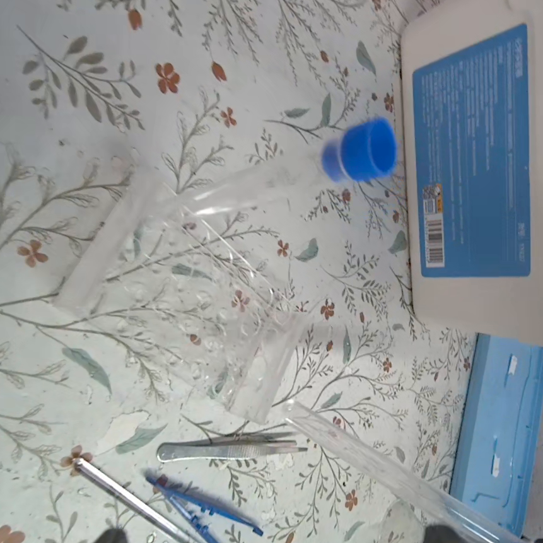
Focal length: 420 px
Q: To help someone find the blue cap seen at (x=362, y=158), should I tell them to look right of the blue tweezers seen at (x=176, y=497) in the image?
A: yes
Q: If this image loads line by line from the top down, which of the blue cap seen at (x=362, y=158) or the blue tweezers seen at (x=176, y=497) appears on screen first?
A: the blue cap
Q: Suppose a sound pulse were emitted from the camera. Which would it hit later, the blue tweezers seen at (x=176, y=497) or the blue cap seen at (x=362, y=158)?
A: the blue tweezers
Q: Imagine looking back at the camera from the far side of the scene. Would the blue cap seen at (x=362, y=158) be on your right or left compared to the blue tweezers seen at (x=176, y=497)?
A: left
